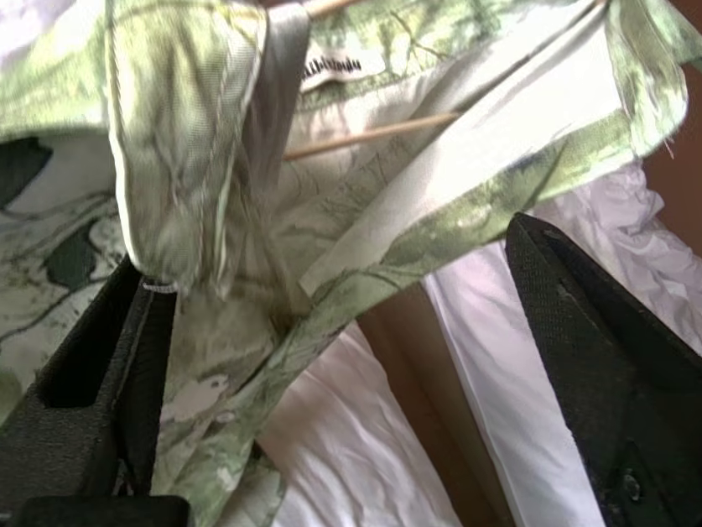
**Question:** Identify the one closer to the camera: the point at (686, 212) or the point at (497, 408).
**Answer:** The point at (497, 408)

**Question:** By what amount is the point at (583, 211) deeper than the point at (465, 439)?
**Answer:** 0.23 m

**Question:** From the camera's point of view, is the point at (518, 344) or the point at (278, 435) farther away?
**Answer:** The point at (518, 344)

